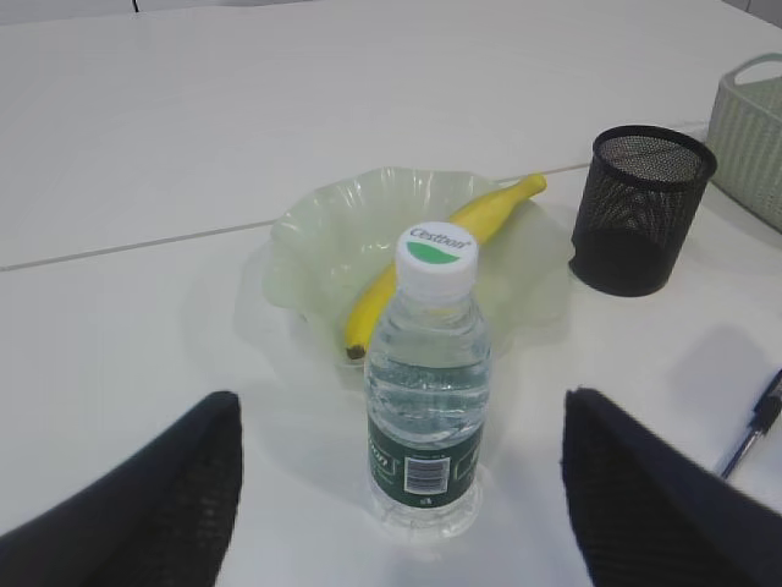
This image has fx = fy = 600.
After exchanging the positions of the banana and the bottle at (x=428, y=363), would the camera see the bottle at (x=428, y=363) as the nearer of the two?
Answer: no
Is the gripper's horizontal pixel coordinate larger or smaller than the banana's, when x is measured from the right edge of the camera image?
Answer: larger
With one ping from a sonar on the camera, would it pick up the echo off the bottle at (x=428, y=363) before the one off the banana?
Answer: yes
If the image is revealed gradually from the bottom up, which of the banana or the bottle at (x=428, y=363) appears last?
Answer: the banana
